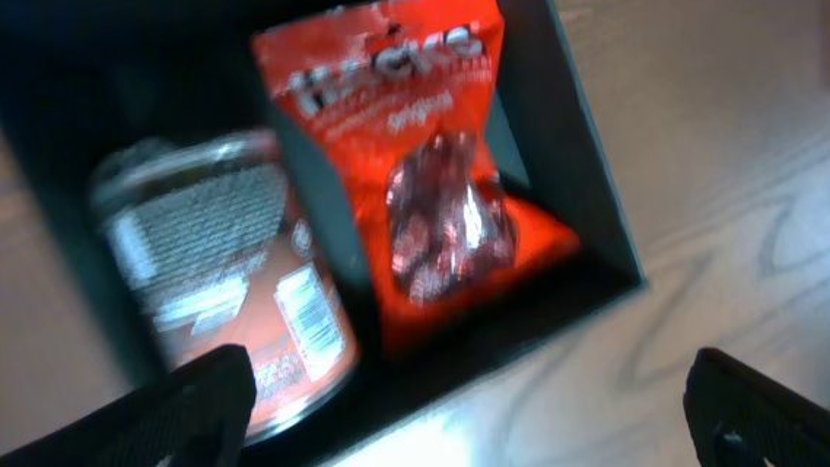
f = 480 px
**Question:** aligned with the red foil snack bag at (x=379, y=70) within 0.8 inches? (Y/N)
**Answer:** N

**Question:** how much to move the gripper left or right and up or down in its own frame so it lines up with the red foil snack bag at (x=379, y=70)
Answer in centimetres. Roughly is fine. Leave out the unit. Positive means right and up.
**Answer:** -4, 3

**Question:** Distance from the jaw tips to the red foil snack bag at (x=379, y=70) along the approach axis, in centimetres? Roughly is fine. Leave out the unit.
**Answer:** 14

